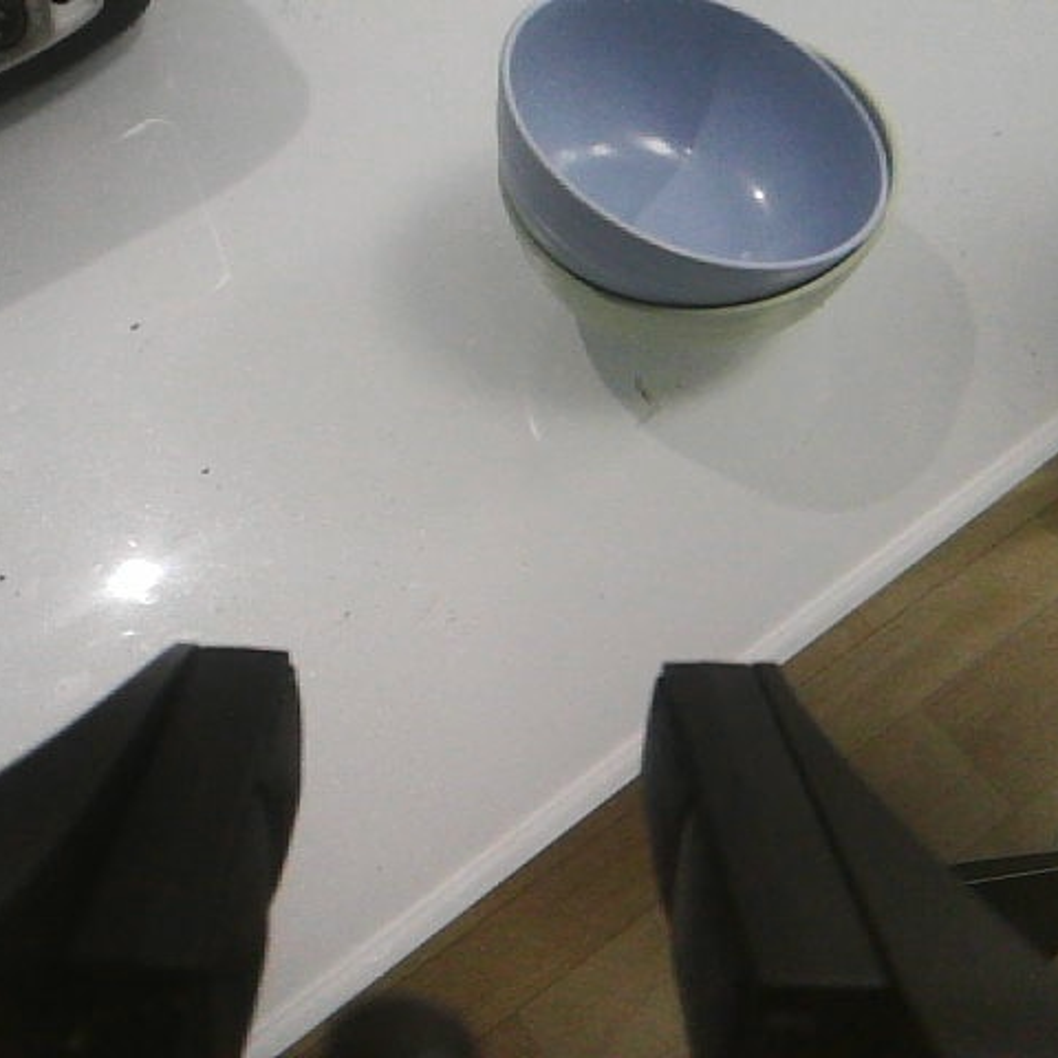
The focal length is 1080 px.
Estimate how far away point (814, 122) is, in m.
0.390
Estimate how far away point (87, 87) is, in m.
0.494
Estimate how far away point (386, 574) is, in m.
0.367
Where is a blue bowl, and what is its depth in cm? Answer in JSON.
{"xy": [693, 164], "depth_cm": 41.1}
